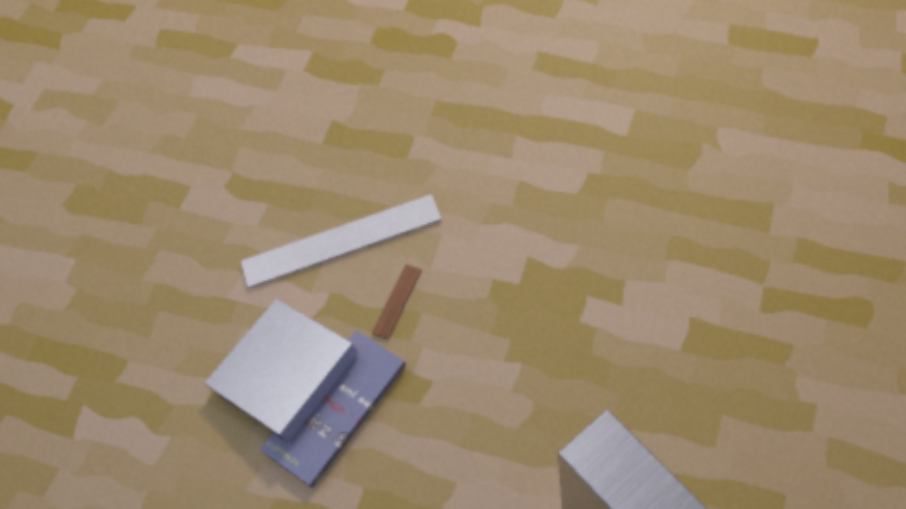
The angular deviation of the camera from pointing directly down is 30 deg.
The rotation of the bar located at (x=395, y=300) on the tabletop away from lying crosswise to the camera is 67 deg.
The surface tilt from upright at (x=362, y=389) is 90 deg.
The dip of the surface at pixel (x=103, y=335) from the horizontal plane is 0 deg.
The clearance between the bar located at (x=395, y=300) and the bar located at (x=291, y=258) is 2.8 cm.
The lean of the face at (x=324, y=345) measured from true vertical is 81 deg.
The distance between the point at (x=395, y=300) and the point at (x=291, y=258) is 9.6 cm.
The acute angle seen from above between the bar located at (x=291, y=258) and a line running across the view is 19 deg.
